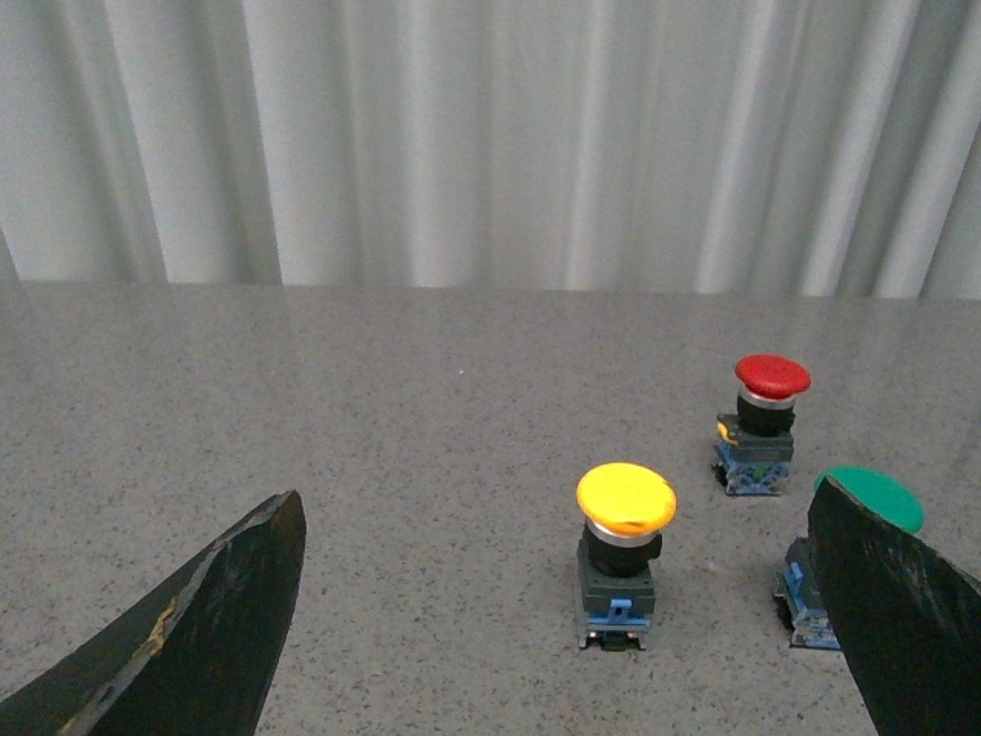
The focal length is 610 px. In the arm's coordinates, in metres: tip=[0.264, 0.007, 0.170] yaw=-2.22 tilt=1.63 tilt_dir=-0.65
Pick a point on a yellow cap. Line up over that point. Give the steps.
Yellow cap: at (624, 497)
Going straight down, the gripper lands: below the picture
Error right in the picture ~ 0.047 m
Error up in the picture ~ 0.111 m
Picture right, in the arm's axes = (cos(yaw), sin(yaw)) = (cos(-2.22), sin(-2.22)) = (-0.605, -0.797)
Picture up, in the arm's axes = (-sin(yaw), cos(yaw)) = (0.797, -0.605)
Move = error right * picture right + error up * picture up = 0.047 * (-0.605, -0.797) + 0.111 * (0.797, -0.605) = (0.060, -0.105) m
Goal = tip + move = (0.264, 0.007) + (0.060, -0.105) = (0.324, -0.098) m
Distance to move = sqrt(0.060**2 + (-0.105)**2) = 0.121 m
Lined up before the move (within 0.02 m)? 0.121 >= 0.02, so no
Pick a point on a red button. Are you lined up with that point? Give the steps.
Red button: at (771, 376)
Going straight down, the gripper lands: below the picture
Error right in the picture ~ 0.144 m
Error up in the picture ~ 0.207 m
Picture right, in the arm's axes = (cos(yaw), sin(yaw)) = (cos(-2.22), sin(-2.22)) = (-0.605, -0.797)
Picture up, in the arm's axes = (-sin(yaw), cos(yaw)) = (0.797, -0.605)
Move = error right * picture right + error up * picture up = 0.144 * (-0.605, -0.797) + 0.207 * (0.797, -0.605) = (0.078, -0.240) m
Goal = tip + move = (0.264, 0.007) + (0.078, -0.240) = (0.342, -0.233) m
Distance to move = sqrt(0.078**2 + (-0.240)**2) = 0.252 m
Lined up (within 0.02 m)? 0.252 >= 0.02, so no
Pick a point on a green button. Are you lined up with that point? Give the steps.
Green button: at (880, 491)
Going straight down, the gripper lands: below the picture
Error right in the picture ~ 0.149 m
Error up in the picture ~ 0.112 m
Picture right, in the arm's axes = (cos(yaw), sin(yaw)) = (cos(-2.22), sin(-2.22)) = (-0.605, -0.797)
Picture up, in the arm's axes = (-sin(yaw), cos(yaw)) = (0.797, -0.605)
Move = error right * picture right + error up * picture up = 0.149 * (-0.605, -0.797) + 0.112 * (0.797, -0.605) = (-0.001, -0.187) m
Goal = tip + move = (0.264, 0.007) + (-0.001, -0.187) = (0.263, -0.180) m
Distance to move = sqrt((-0.001)**2 + (-0.187)**2) = 0.187 m
Lined up (within 0.02 m)? 0.187 >= 0.02, so no
